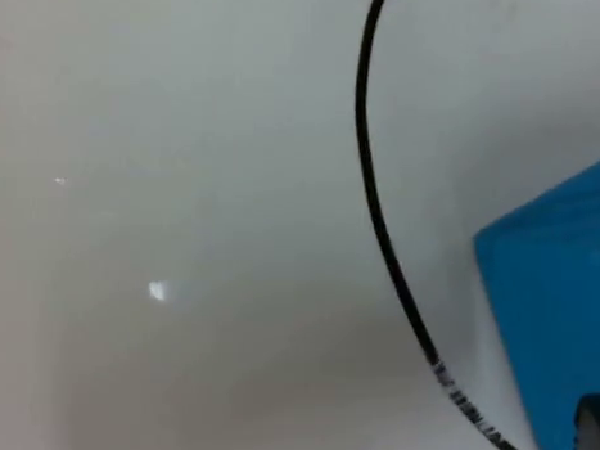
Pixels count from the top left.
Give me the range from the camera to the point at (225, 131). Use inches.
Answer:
5.4 in.
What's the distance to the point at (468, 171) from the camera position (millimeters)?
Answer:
157 mm.
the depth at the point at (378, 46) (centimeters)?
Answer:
14.8 cm.
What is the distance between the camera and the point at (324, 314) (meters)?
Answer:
0.146 m.
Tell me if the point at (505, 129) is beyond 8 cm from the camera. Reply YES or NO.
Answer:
YES.
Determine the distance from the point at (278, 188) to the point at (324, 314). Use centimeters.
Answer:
2.5 cm.
